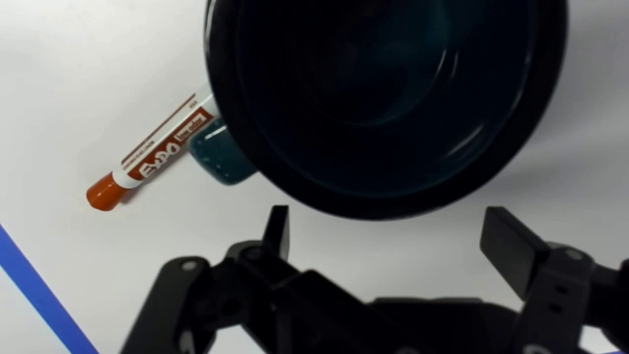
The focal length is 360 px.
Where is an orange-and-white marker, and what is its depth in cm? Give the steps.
Pixel: (195, 113)
Edges: (145, 139), (166, 162)
Span in the image = sqrt((166 - 145)^2 + (162 - 139)^2) = 31 px
True span ≈ 1.8 cm
Depth = focal length * true span / span in the image = 360 * 1.8 / 31 = 20.9 cm
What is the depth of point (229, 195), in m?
0.23
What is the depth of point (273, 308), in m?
0.10
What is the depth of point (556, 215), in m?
0.22
